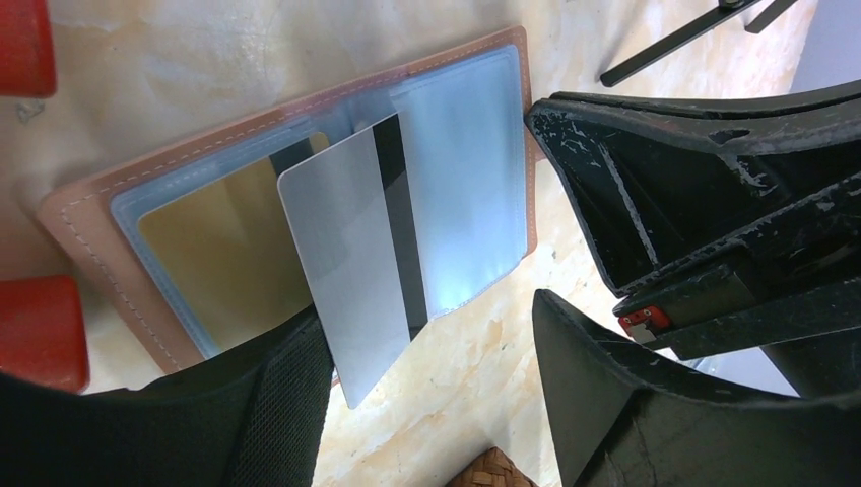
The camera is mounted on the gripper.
- fingertip-to-card holder at (470, 171) distance: 5 centimeters.
